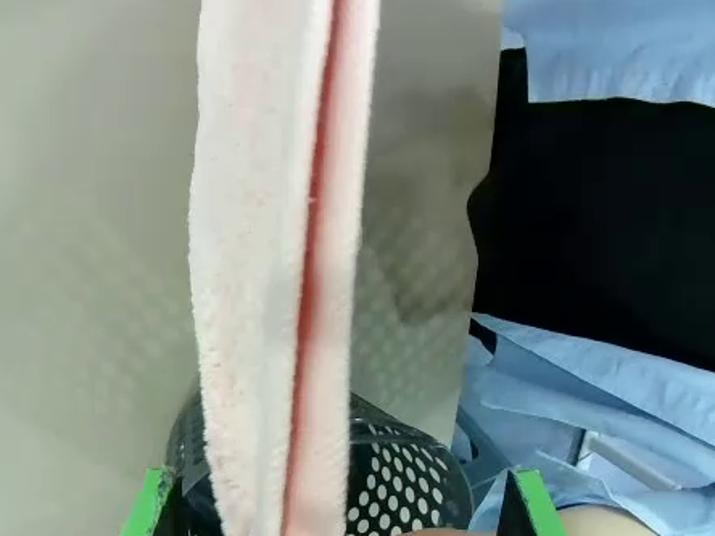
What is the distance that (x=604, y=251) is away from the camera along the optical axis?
44.8 cm

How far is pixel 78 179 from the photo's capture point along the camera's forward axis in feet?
1.47

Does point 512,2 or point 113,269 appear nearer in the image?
point 113,269

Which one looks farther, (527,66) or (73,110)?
(527,66)

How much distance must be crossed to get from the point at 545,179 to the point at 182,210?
0.32 meters

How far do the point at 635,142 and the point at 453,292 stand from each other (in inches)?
9.58

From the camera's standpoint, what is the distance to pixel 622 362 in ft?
1.40

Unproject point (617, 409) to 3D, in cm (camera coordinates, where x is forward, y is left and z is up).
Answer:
(42.7, -21.0, -10.9)

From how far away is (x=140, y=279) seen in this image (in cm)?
48.0

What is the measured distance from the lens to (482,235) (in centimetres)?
58.5

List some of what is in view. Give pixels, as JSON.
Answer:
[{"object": "towel", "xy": [277, 247]}]

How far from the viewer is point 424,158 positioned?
556 millimetres

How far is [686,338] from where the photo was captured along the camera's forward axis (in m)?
0.38

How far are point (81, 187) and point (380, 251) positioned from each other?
0.28 metres

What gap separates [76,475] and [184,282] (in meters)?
0.21

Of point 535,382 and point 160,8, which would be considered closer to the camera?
point 160,8

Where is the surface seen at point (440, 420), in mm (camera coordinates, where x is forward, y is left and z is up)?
(612, -91, -164)

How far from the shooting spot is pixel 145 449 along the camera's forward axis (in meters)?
0.50
